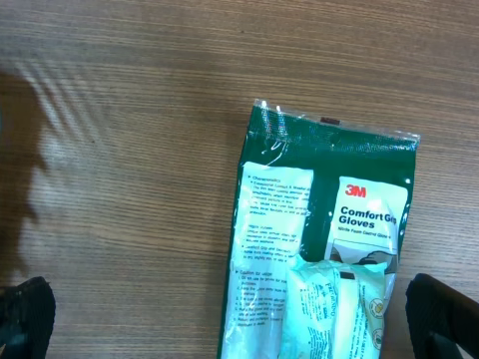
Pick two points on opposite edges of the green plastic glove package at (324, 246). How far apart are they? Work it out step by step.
Actual size: about 12.7 cm
Opposite edges: (232, 227), (398, 261)
Size in pixels = sqrt((398 - 232)^2 + (261 - 227)^2) = 169 px
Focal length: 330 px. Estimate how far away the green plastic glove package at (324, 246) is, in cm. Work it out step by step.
Depth = focal length * actual size / size in pixels = 330 * 12.7 / 169 = 24.8 cm
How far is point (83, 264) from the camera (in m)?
0.231
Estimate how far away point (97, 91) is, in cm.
23.7
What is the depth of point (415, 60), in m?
0.268
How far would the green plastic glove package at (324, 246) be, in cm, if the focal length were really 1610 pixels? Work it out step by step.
Depth = focal length * actual size / size in pixels = 1610 * 12.7 / 169 = 121.0 cm
